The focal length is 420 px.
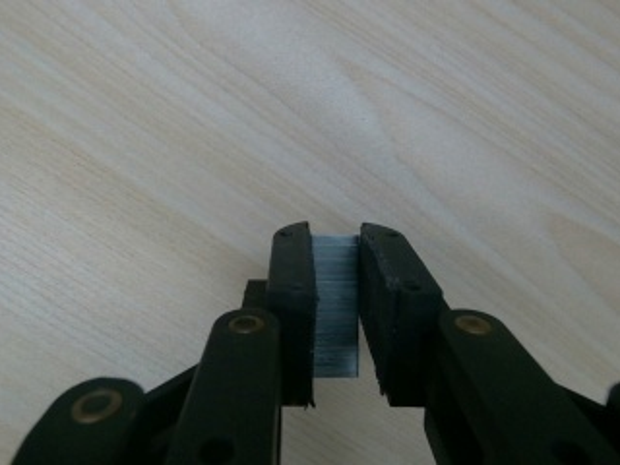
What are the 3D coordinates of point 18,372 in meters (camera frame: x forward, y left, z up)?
(0.124, 0.088, -0.042)

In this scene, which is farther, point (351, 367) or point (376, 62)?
point (376, 62)

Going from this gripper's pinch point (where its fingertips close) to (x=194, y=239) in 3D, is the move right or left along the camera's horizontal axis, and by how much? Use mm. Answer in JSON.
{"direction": "left", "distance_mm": 41}

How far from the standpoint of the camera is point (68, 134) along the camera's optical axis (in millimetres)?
127

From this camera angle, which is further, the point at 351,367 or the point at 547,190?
the point at 547,190

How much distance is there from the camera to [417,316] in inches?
2.95

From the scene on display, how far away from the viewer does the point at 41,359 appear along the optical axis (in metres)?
0.125

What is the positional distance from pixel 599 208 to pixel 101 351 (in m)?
0.169

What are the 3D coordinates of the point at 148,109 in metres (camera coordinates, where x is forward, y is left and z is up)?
(0.130, 0.051, 0.039)

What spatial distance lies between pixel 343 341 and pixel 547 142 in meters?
0.100

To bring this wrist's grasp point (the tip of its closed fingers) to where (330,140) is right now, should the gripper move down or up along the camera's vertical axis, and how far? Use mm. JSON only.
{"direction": "up", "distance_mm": 36}

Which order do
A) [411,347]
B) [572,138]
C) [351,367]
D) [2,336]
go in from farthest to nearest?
[572,138], [2,336], [351,367], [411,347]

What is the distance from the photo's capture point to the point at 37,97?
12.7 centimetres

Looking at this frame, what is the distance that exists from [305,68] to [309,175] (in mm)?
35

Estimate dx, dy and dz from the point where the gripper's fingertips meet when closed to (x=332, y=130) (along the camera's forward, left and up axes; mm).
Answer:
(23, -2, 39)

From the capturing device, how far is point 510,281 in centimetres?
14.1

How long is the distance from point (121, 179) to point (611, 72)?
167 mm

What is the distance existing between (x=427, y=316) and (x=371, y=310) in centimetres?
1.7

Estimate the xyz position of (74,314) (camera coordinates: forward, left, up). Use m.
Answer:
(0.126, 0.072, -0.025)

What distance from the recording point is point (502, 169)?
0.465ft

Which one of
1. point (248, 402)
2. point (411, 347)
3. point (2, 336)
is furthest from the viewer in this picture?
point (2, 336)

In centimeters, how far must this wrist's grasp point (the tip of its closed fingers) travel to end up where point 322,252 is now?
0.8

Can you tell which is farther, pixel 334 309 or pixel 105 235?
pixel 105 235

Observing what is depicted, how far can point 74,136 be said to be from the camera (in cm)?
12.8

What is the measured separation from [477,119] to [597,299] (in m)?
0.073

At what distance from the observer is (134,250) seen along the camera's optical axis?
0.129m

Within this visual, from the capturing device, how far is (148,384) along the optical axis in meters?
0.127
